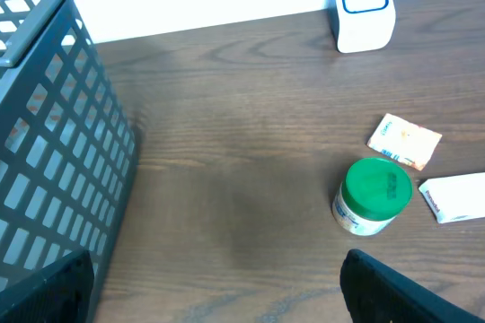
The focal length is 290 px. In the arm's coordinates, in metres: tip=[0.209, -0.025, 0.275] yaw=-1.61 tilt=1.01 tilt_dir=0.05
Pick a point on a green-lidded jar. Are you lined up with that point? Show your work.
Green-lidded jar: at (373, 196)
Where the gripper would land, going straight down: (249, 319)
Gap right in the image ~ 0.138 m
Gap up in the image ~ 0.108 m
Image right, in the arm's axes = (cos(yaw), sin(yaw)) = (cos(-1.61), sin(-1.61)) = (-0.039, -0.999)
Image up, in the arm's axes = (-sin(yaw), cos(yaw)) = (0.999, -0.039)
Move = gap right * image right + gap up * image up = 0.138 * (-0.039, -0.999) + 0.108 * (0.999, -0.039) = (0.103, -0.142) m
Target = tip + move = (0.209, -0.025) + (0.103, -0.142) = (0.312, -0.167) m
Distance to move = sqrt(0.103**2 + (-0.142)**2) = 0.175 m
Lined up (within 0.02 m)? 0.175 >= 0.02, so no
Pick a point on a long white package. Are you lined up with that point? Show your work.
Long white package: at (461, 196)
Where the gripper would land, going straight down: (249, 319)
Gap right in the image ~ 0.260 m
Gap up in the image ~ 0.126 m
Image right, in the arm's axes = (cos(yaw), sin(yaw)) = (cos(-1.61), sin(-1.61)) = (-0.039, -0.999)
Image up, in the arm's axes = (-sin(yaw), cos(yaw)) = (0.999, -0.039)
Move = gap right * image right + gap up * image up = 0.260 * (-0.039, -0.999) + 0.126 * (0.999, -0.039) = (0.116, -0.265) m
Target = tip + move = (0.209, -0.025) + (0.116, -0.265) = (0.325, -0.290) m
Distance to move = sqrt(0.116**2 + (-0.265)**2) = 0.289 m
Lined up (within 0.02 m)? 0.289 >= 0.02, so no
